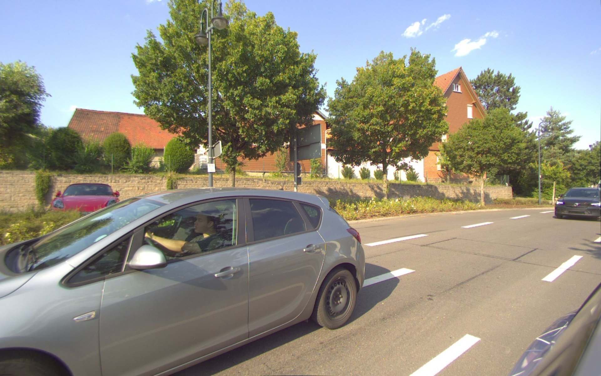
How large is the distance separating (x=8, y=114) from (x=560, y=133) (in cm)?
5358

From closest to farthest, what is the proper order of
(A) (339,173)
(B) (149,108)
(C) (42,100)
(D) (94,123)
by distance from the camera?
(B) (149,108) < (C) (42,100) < (A) (339,173) < (D) (94,123)

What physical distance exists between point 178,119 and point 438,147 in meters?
29.6

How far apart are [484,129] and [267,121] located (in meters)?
17.7

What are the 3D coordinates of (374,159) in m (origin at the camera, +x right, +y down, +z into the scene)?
(4.77, -1.44, 19.05)

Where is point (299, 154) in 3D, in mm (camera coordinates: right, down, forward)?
(123, -1349, 14434)

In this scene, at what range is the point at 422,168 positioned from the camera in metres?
33.2

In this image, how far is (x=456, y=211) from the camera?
18274mm

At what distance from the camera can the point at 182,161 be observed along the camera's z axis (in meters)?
21.5

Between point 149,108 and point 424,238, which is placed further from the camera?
point 149,108

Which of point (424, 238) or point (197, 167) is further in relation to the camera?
point (197, 167)

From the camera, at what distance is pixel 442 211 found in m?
17.8

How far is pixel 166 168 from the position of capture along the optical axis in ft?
71.4

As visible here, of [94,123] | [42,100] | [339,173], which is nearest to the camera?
[42,100]

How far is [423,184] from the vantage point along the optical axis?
29.1m

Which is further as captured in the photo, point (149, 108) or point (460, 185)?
point (460, 185)

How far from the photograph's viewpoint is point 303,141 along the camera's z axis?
559 inches

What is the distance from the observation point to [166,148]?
21354 millimetres

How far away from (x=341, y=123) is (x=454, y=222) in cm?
928

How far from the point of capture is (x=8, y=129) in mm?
17517

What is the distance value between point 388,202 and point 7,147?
22.4 meters

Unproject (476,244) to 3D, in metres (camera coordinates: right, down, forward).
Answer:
(4.74, 1.51, 8.18)

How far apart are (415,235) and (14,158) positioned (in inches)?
877
